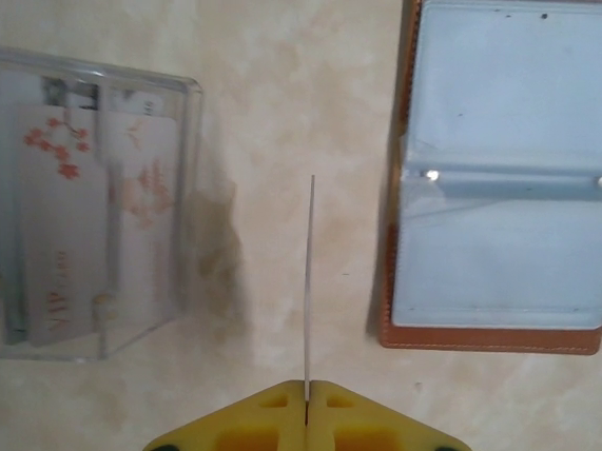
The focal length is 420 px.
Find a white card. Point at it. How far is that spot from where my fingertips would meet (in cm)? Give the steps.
Where the fingertips would meet: at (307, 403), depth ≈ 9.4 cm
White card: at (63, 182), depth ≈ 13.9 cm
Ahead = object depth - fingertip depth = 13.9 - 9.4 = 4.5 cm
Right of the fingertips ≈ -8.2 cm
Down from the fingertips ≈ -5.8 cm
Total distance = sqrt(ahead^2 + right^2 + down^2) = sqrt(4.5^2 + (-8.2)^2 + (-5.8)^2) = 11.0 cm
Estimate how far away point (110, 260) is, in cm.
16.2
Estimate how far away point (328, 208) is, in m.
0.180
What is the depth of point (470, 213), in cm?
16.7
